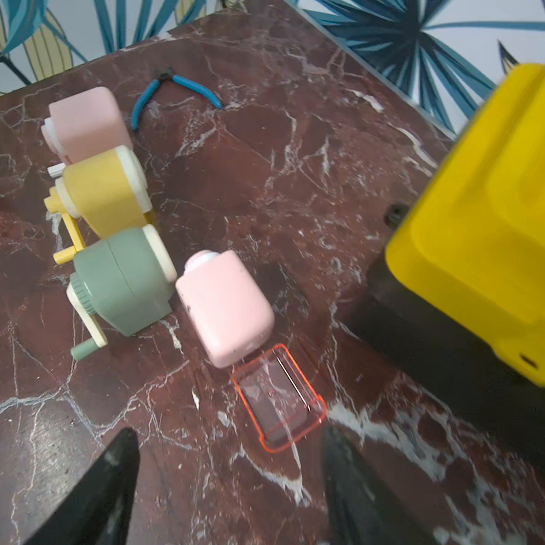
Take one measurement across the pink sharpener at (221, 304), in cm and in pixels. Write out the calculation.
True span: about 5.4 cm
Opposite edges: (190, 320), (258, 286)
Span in the image = sqrt((258 - 190)^2 + (320 - 286)^2) = 76 px
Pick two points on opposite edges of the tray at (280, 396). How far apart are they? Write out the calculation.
True span: about 5.8 cm
Opposite edges: (249, 415), (308, 381)
Span in the image = sqrt((308 - 249)^2 + (415 - 381)^2) = 68 px
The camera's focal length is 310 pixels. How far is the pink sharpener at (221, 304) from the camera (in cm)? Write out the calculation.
Distance from the camera = focal length * true span / span in the image = 310 * 5.4 / 76 = 22.0 cm
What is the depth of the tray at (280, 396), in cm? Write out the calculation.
Distance from the camera = focal length * true span / span in the image = 310 * 5.8 / 68 = 26.4 cm
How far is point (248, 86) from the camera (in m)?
0.427
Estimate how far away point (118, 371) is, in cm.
27.7
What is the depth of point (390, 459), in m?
0.245
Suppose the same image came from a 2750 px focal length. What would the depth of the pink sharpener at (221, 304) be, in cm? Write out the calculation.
Distance from the camera = focal length * true span / span in the image = 2750 * 5.4 / 76 = 195.4 cm
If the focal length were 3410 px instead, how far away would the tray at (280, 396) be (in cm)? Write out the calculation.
Distance from the camera = focal length * true span / span in the image = 3410 * 5.8 / 68 = 290.9 cm
